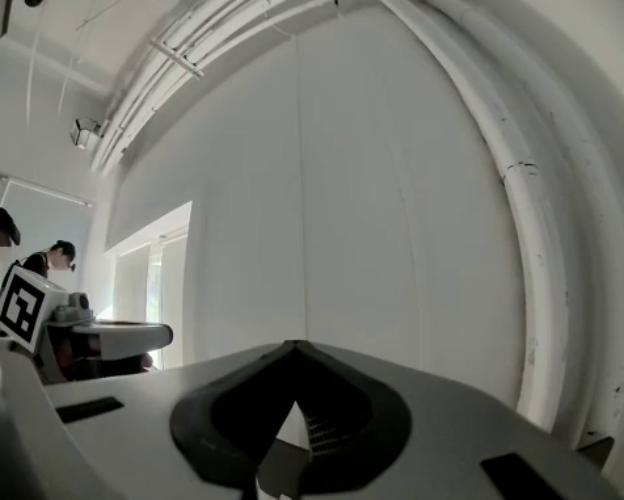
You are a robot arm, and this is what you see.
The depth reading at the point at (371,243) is 470 mm.
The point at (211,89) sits 992 mm from the camera.
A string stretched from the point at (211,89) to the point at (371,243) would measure 1410 mm.
